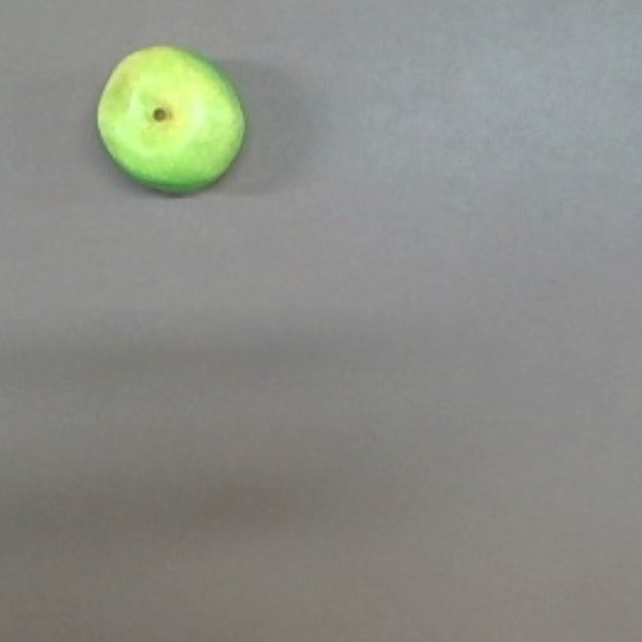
Prompt: Of the two sideways gaps around the apple, is the gap to the left border the smaller one?
(A) no
(B) yes
Response: B

Prompt: To back away from the apple, should the gripper move toward the left or right side of the image?
(A) right
(B) left
Response: A

